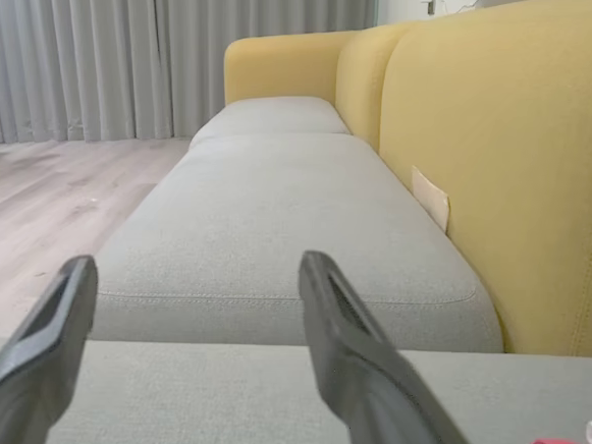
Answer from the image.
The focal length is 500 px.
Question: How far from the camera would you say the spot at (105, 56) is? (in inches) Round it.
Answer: It's roughly 139 in from the lens.

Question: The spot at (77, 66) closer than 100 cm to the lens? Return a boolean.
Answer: false

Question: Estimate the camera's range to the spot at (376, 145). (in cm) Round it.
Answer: Maybe 165 cm.

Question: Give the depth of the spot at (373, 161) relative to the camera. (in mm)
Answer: Roughly 1271 mm from the viewpoint.

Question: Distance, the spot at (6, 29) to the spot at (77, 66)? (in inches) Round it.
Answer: Best guess: 24 in.

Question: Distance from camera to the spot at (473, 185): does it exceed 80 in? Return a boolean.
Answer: false

